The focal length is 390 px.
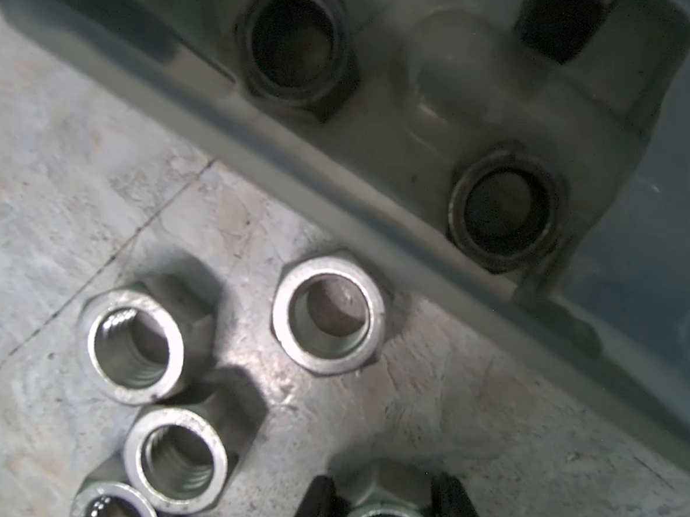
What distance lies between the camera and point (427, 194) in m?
0.08

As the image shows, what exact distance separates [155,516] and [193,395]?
0.03 m

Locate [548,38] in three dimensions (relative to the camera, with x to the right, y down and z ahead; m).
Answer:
(0.035, -0.035, 0.065)

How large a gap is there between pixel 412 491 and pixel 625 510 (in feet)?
0.18

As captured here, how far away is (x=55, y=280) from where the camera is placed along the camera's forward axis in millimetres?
101

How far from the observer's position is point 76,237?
3.90 inches

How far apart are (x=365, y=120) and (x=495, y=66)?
0.03 m

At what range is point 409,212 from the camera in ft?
0.28

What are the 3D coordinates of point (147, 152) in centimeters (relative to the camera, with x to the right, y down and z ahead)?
(-4.4, -2.2, 9.5)

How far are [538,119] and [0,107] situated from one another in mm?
119

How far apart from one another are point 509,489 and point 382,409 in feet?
0.12

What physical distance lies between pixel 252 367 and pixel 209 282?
0.071 ft

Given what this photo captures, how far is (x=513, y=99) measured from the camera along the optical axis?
8.0 centimetres

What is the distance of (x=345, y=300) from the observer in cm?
9.2

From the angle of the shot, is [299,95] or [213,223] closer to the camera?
[299,95]

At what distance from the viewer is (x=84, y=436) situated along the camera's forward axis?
105 mm

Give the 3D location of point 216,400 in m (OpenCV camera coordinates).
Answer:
(-0.029, 0.031, 0.092)

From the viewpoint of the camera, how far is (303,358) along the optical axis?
0.266 ft

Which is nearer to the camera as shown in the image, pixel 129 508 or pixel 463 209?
pixel 463 209

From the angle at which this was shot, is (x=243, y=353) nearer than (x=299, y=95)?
No

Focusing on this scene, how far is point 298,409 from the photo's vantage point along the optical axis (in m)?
0.10
